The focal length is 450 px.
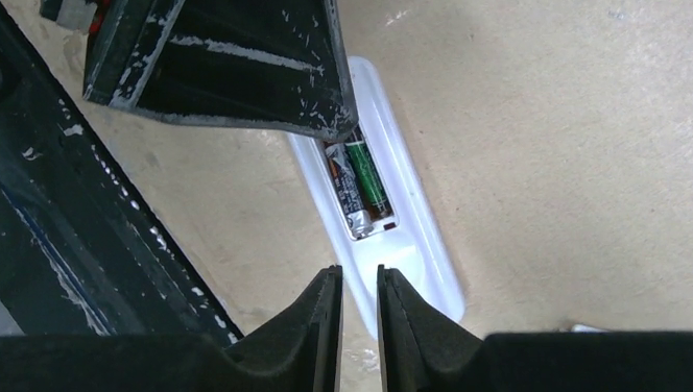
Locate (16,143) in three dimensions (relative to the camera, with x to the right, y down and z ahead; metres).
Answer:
(-0.185, -0.030, 0.259)

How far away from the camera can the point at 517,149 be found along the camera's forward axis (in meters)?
0.203

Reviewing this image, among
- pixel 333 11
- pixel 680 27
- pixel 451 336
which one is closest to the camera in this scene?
pixel 451 336

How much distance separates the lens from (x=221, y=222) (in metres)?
0.243

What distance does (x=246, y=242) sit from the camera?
0.242 m

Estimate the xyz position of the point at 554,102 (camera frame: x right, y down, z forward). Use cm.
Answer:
(9.3, -4.2, 19.6)

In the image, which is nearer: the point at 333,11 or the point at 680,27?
the point at 333,11

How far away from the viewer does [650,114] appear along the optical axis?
0.618ft

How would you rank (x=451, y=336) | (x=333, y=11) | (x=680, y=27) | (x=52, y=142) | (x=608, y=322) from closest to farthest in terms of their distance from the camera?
(x=451, y=336) < (x=333, y=11) < (x=680, y=27) < (x=608, y=322) < (x=52, y=142)

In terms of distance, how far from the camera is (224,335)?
251 millimetres

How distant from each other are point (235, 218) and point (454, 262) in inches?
4.52

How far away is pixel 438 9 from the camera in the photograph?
201 mm

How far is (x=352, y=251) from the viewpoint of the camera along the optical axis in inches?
8.40

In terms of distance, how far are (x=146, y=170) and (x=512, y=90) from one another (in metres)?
0.192

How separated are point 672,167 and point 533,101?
6.6 centimetres

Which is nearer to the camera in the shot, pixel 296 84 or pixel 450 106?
pixel 296 84

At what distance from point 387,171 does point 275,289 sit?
93mm

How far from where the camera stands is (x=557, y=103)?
196 millimetres

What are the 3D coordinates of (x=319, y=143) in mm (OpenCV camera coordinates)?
(-12, -24, 204)

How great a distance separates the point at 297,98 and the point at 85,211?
180mm

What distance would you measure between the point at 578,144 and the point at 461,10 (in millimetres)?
80

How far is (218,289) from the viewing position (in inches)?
9.85

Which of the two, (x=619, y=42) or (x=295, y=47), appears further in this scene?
(x=619, y=42)
